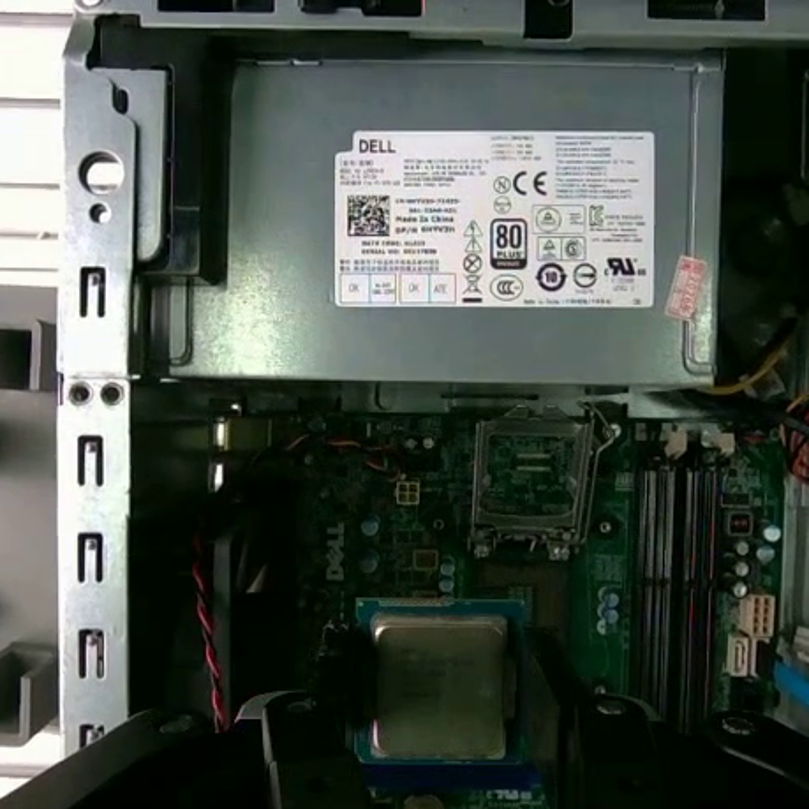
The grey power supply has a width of 8.0 cm.
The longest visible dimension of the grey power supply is 11.9 cm.
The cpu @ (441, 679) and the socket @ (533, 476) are 16.7 cm apart.
